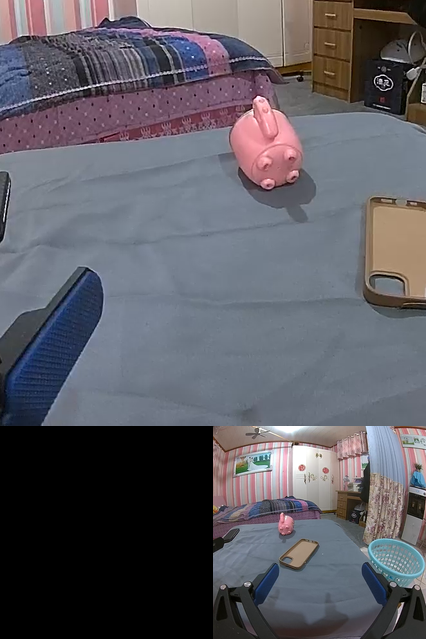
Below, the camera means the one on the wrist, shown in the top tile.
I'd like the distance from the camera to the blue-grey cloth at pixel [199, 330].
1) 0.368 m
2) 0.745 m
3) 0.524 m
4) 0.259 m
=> 4
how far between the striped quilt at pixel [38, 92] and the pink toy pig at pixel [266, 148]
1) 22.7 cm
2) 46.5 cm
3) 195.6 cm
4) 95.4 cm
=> 4
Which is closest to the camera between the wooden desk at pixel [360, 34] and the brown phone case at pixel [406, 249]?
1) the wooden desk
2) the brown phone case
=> 2
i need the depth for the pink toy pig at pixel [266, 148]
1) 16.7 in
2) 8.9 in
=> 1
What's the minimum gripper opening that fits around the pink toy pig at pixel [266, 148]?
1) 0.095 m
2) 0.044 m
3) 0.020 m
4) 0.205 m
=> 1
